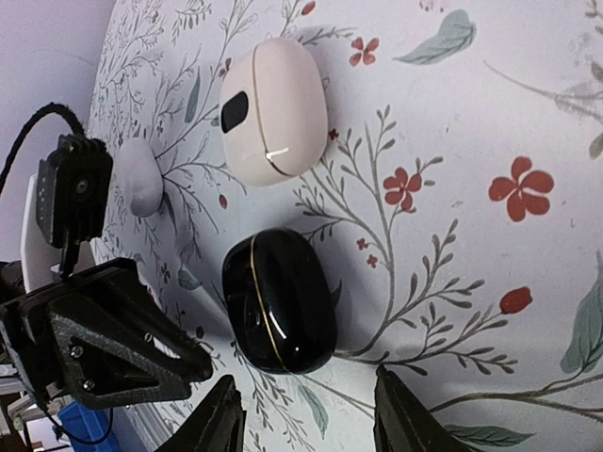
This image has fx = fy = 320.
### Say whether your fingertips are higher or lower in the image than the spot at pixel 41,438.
higher

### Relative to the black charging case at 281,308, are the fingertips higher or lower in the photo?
lower

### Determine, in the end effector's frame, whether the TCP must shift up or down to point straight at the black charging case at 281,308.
up

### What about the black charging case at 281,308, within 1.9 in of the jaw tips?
yes

